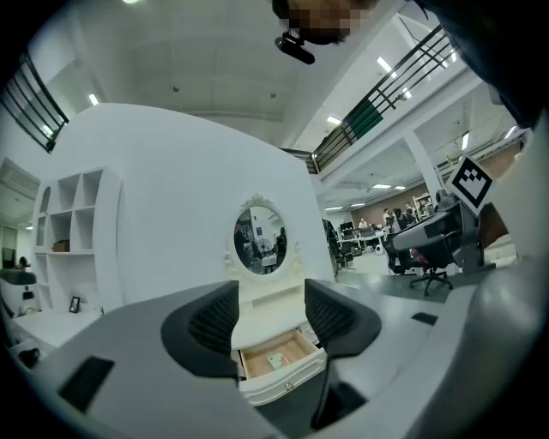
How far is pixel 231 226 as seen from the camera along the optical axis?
3.335 ft

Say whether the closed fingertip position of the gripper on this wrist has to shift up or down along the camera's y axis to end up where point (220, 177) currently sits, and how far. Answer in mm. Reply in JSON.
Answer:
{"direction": "up", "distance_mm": 415}

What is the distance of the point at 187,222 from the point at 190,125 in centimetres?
101.9

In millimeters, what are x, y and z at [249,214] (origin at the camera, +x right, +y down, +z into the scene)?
(-230, -30, 1105)

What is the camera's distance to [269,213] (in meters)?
1.191

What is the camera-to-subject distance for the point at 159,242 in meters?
0.771

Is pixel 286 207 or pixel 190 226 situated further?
pixel 286 207

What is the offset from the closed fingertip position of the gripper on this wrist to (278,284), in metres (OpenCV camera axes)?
(0.015, 0.532, 0.962)

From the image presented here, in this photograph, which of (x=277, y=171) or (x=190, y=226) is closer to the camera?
(x=190, y=226)

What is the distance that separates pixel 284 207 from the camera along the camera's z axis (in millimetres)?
1254

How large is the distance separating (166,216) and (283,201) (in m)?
1.024

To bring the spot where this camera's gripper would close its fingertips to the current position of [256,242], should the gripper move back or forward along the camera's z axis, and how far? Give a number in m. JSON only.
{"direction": "forward", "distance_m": 0.981}

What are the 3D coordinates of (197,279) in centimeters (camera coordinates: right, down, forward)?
(-58.6, 45.9, 83.6)

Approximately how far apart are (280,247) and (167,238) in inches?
36.83

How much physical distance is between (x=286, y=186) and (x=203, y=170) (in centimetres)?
80.4

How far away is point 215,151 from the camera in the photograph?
42.71 inches

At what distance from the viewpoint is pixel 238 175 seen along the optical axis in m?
1.130

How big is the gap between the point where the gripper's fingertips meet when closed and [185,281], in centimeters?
105.5

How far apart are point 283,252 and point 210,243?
2.092 ft

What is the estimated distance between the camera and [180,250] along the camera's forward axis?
0.826 m

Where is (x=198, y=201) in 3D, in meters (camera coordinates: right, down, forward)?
(-0.621, -0.138, 0.950)

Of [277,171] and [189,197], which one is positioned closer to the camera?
[189,197]

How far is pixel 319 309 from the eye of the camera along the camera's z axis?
76 millimetres

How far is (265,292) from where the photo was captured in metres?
1.008

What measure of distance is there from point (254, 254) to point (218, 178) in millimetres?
723
